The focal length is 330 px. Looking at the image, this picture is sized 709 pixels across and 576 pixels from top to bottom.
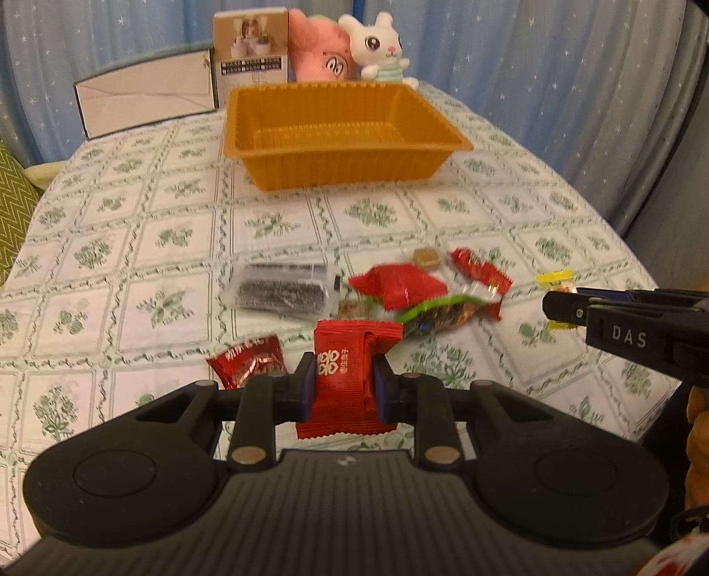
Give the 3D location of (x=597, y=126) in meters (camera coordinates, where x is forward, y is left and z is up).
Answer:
(0.805, -0.871, 0.534)

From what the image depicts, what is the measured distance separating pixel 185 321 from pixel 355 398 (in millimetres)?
166

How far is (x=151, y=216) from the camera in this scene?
31.2 cm

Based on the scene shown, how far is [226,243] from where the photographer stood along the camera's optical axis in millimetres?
293

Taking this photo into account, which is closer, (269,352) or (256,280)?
(269,352)

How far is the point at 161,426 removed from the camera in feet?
0.209

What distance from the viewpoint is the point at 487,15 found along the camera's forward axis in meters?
0.608

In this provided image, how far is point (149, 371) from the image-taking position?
203 mm

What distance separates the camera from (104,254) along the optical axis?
0.270 meters

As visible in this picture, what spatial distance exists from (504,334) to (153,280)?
302 millimetres

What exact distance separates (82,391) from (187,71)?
0.512 metres

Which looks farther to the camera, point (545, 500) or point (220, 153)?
point (220, 153)

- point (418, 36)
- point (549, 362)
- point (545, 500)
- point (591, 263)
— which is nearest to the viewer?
point (545, 500)

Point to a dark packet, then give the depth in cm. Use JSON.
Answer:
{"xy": [281, 290], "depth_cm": 23.7}

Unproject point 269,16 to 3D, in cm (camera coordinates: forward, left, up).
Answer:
(41.8, 13.0, 44.8)

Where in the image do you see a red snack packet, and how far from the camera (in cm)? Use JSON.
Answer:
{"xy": [349, 367], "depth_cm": 13.7}

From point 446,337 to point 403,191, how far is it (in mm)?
191

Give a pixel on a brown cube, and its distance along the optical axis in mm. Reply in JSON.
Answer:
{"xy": [426, 258], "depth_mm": 285}

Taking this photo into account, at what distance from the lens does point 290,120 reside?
44.1 centimetres

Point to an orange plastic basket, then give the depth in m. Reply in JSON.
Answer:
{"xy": [341, 146], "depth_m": 0.299}

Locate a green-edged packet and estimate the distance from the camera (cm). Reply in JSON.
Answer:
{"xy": [438, 314], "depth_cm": 22.8}

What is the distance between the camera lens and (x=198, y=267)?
0.888 ft

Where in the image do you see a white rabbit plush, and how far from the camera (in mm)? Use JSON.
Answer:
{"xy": [380, 48], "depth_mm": 491}
